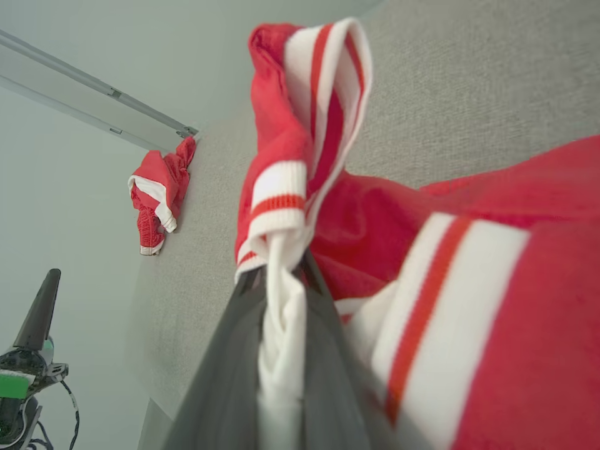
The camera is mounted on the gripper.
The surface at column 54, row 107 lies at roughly 85 centimetres from the camera.
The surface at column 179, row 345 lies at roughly 39 centimetres from the camera.
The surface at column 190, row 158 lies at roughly 55 centimetres from the camera.
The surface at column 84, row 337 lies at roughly 88 centimetres from the camera.
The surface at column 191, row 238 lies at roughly 43 centimetres from the camera.
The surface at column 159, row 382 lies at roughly 42 centimetres from the camera.
